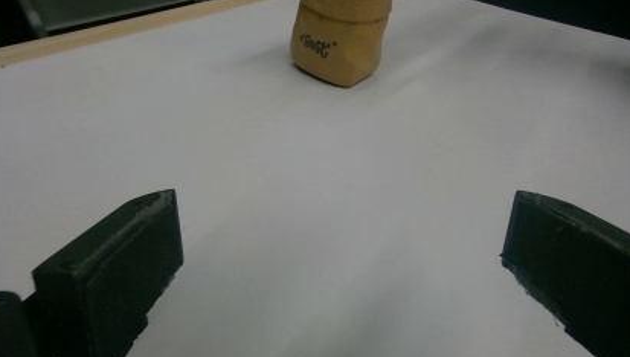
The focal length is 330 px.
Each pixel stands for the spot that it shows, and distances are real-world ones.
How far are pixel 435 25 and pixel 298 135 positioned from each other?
0.32 m

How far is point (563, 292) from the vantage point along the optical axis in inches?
2.77

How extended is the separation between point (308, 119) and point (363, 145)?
0.163 feet

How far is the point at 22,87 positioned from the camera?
0.26 m

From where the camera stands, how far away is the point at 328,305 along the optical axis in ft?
0.51

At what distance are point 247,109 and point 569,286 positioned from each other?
240 mm

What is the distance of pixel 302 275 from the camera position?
167mm

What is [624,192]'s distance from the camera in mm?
236

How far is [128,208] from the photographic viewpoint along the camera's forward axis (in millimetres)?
76

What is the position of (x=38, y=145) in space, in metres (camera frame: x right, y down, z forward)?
(-0.182, -0.022, 0.216)

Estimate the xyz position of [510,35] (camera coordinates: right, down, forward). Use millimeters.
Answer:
(266, -194, 450)

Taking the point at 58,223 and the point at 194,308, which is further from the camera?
the point at 58,223

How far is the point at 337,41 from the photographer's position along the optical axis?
0.27m

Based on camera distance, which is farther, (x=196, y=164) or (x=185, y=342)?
(x=196, y=164)

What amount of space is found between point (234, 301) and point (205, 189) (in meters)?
0.08

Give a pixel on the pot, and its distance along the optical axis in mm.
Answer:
[340,38], 272 mm

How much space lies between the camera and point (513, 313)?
16.3 centimetres

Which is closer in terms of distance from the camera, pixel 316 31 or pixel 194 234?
pixel 194 234
